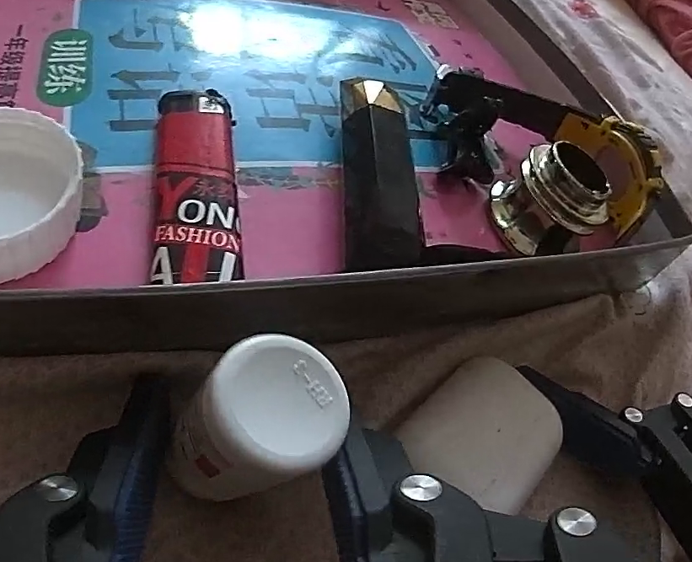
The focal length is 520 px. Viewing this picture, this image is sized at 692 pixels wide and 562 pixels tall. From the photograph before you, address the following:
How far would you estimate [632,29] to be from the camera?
22.13 inches

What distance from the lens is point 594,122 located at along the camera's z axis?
20.6 cm

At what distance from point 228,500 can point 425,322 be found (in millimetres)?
73

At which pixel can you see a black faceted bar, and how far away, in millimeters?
(381, 183), 143 millimeters

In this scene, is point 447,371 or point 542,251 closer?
point 447,371

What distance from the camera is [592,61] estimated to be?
346 mm

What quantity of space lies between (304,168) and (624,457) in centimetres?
14.2

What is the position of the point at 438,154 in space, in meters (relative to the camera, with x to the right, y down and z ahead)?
(0.038, -0.049, 0.200)

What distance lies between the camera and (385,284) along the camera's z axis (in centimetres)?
11.6

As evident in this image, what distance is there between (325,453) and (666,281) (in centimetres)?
20.2

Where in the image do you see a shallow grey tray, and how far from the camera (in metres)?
[170, 322], 0.102 metres

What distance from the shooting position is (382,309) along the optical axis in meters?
0.129

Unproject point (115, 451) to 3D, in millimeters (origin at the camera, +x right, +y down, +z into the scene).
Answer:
(-41, 32, 86)

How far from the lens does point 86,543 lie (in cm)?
6.7

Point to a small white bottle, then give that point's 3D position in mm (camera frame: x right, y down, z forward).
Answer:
(263, 419), at (-13, 24, 85)

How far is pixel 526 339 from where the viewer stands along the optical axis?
0.168 m

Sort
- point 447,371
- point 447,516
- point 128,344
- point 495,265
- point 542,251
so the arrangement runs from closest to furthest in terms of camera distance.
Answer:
1. point 447,516
2. point 128,344
3. point 495,265
4. point 447,371
5. point 542,251

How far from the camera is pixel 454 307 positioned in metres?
0.145

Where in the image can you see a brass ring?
(562, 200)

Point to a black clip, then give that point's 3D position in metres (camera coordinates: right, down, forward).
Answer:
(465, 124), at (0.045, -0.055, 0.180)

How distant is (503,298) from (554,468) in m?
0.058

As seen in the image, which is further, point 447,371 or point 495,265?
point 447,371

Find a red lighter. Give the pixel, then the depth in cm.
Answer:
(200,200), 13.1 cm
